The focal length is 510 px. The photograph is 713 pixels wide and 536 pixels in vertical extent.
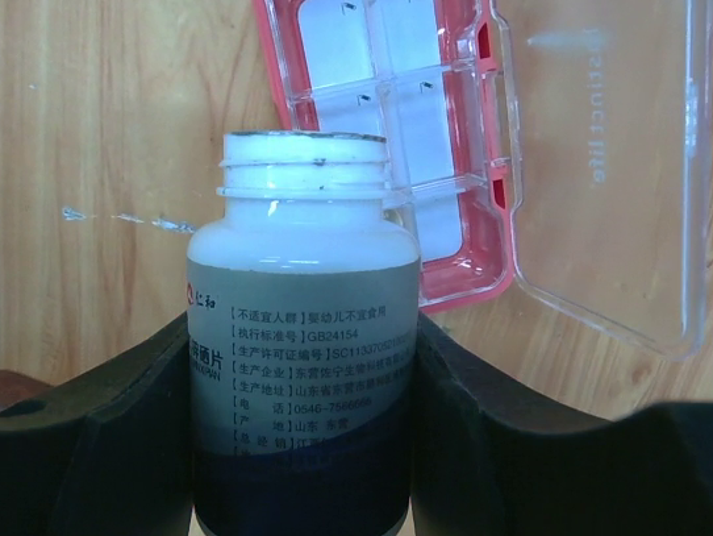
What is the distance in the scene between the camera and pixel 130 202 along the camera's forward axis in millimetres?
158

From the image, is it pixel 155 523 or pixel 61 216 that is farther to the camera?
pixel 61 216

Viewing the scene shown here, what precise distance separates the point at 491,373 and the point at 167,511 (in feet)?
0.221

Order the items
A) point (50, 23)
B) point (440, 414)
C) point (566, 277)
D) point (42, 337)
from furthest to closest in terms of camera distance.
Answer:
point (566, 277) → point (42, 337) → point (50, 23) → point (440, 414)

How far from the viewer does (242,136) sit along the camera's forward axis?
9.4cm

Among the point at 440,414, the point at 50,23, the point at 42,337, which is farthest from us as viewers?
the point at 42,337

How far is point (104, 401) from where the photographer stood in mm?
78

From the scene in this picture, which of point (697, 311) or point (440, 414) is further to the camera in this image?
point (697, 311)

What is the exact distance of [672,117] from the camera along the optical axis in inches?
7.24

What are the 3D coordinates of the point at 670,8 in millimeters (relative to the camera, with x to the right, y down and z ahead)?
(104, -86, 171)

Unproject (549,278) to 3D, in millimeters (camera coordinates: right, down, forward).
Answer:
(72, 4, 195)

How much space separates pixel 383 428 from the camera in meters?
0.100

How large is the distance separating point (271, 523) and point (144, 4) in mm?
139

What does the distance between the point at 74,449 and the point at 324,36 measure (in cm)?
12.8

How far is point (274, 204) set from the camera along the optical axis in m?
0.094

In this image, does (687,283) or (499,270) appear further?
(687,283)

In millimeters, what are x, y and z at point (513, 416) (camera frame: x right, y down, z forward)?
(21, 20, 71)

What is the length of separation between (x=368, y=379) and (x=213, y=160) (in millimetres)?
96

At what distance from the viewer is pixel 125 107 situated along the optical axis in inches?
5.86

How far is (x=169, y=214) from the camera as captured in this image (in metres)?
0.161

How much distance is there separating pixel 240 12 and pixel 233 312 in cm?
10.1

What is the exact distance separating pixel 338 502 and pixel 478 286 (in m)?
0.096

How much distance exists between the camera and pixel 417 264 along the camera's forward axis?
10.4 centimetres
